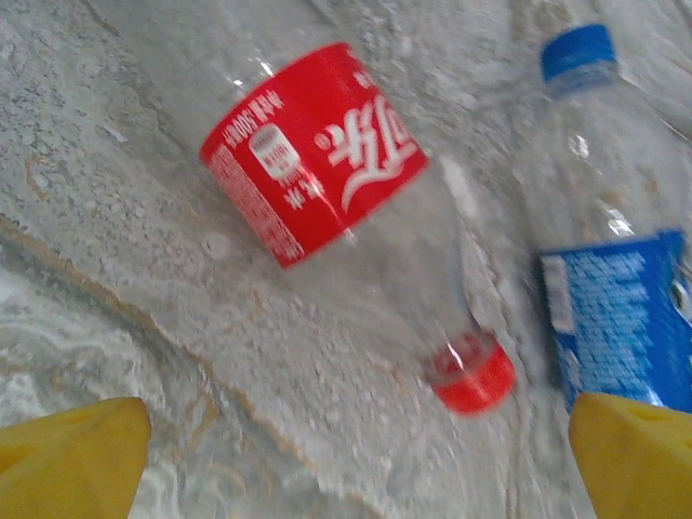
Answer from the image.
A tight bounding box around the red label near column 324, row 162 must grow to also include the blue-labelled bottle near column 621, row 313. Which side edge has to be pushed outward, the left or right one? Right.
If the robot turned its wrist camera as little as possible so that the blue-labelled bottle near column 621, row 313 ended up dead centre, would it turn right or left? Right.
Would a depth camera at this viewpoint give the blue-labelled bottle near column 621, row 313 a greater depth reading than the red label near column 324, row 162? Yes.
